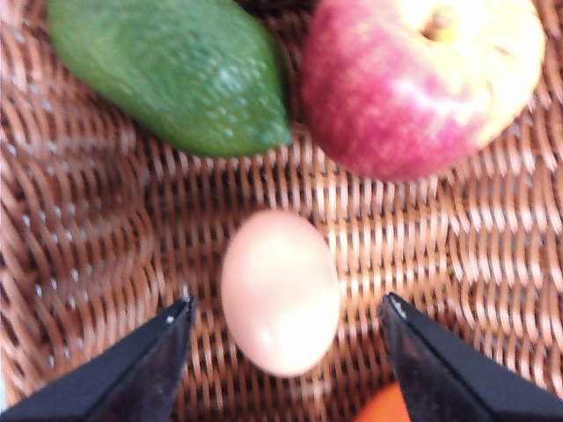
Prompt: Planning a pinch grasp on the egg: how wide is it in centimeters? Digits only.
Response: 4.2

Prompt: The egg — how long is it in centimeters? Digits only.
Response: 5.9

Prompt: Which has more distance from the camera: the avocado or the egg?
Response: egg

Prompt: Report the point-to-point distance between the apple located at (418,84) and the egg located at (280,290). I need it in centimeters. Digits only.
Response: 7.5

